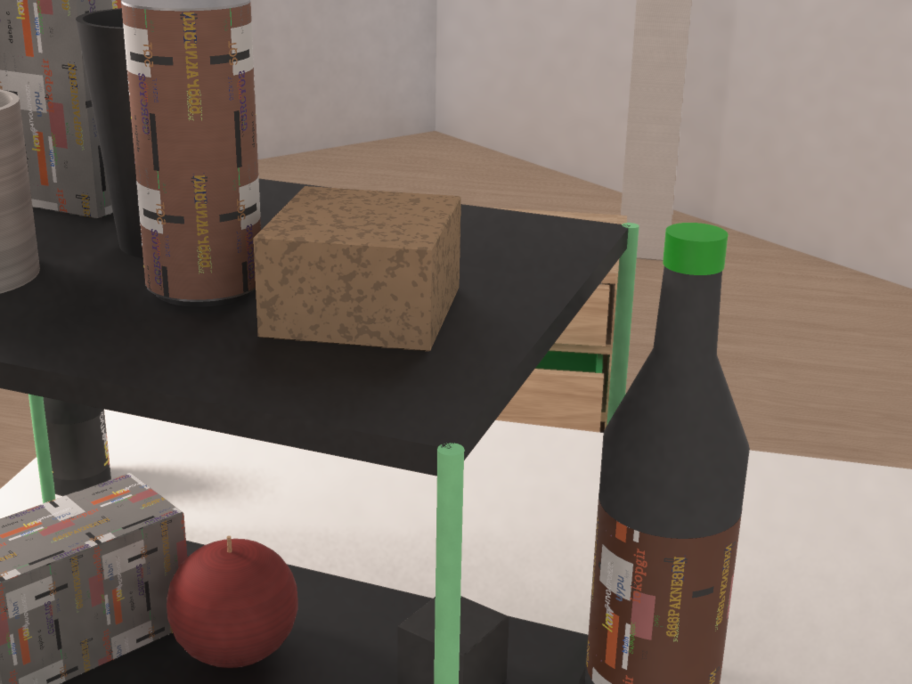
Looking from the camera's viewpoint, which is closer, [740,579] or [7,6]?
[7,6]

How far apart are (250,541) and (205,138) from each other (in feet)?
1.012

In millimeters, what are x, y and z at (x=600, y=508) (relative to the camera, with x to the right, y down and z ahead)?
(77, 88, 657)

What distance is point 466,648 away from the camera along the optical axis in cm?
68.9

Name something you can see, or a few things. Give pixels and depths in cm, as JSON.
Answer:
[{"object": "bottle", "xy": [671, 490], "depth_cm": 61.7}]

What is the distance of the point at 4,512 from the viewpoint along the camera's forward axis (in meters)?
0.922

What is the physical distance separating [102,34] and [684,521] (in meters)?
0.364

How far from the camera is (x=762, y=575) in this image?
2.835ft

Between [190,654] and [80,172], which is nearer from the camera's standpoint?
[80,172]

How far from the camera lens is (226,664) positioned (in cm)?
72.1

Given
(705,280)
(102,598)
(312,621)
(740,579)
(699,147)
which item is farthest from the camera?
(699,147)

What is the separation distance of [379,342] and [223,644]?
0.283 metres

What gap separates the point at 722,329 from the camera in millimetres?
2882

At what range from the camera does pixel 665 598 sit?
64.2cm

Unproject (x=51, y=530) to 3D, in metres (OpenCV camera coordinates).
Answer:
(-0.238, 0.111, 0.727)

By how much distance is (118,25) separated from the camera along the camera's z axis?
606 millimetres

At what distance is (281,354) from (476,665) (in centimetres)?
27.8

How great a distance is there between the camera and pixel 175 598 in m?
0.718
